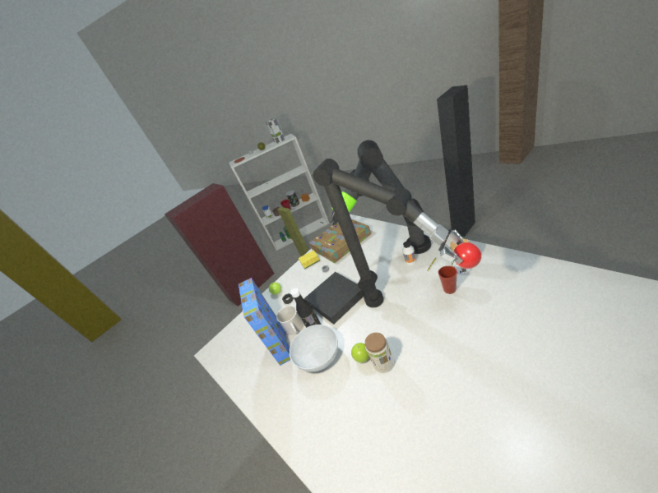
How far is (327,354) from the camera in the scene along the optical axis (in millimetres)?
1160

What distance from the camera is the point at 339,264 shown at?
1.543 meters

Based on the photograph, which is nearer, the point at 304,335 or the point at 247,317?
the point at 247,317

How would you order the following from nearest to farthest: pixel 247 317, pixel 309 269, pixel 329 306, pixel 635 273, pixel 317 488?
pixel 317 488
pixel 247 317
pixel 329 306
pixel 309 269
pixel 635 273

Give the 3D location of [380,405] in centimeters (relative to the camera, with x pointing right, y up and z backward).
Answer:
(15.7, -48.7, -96.3)

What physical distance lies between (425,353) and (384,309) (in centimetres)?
24.7

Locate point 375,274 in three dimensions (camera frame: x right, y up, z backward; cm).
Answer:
(18.0, -11.0, -121.6)

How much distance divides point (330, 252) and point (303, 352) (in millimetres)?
527

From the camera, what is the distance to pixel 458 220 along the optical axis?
2392 mm

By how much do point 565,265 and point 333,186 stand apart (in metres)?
0.894

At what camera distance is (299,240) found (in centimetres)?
269.8

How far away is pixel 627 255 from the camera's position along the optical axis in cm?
189.4

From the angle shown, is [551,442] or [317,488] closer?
[551,442]

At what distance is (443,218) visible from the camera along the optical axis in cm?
271.3

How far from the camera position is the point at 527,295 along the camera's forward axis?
1092 millimetres

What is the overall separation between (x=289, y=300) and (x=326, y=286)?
7.45 inches

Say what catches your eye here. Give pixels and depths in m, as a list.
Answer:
- bottle [304,310]: 1.168 m
- box [335,297]: 1.321 m
- cup [448,283]: 1.155 m
- mug [291,324]: 1.234 m

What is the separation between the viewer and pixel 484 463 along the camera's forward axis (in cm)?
77.7
